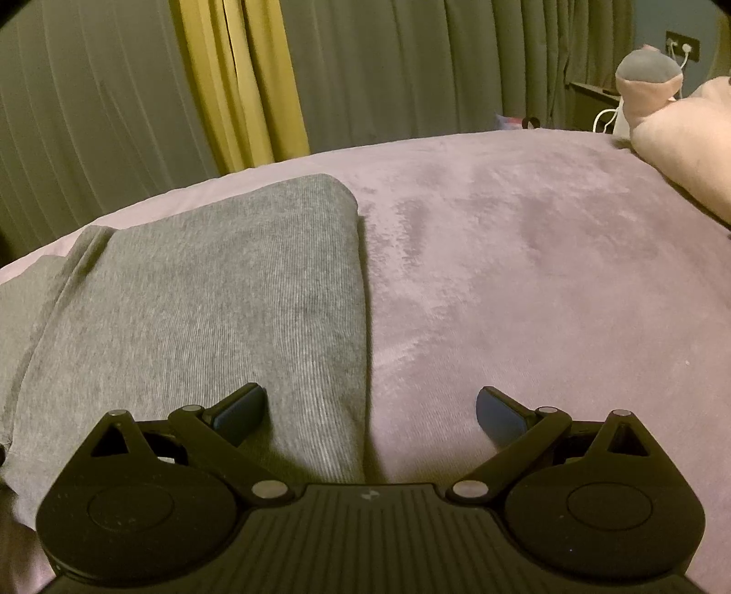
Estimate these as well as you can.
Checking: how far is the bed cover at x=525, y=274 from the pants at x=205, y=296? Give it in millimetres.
194 millimeters

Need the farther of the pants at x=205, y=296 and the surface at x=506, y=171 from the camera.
the surface at x=506, y=171

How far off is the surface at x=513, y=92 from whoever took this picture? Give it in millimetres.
1055 millimeters

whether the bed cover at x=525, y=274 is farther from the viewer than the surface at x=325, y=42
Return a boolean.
false

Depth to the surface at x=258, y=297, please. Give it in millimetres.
176 millimeters

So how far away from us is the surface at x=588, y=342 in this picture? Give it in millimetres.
152 millimeters

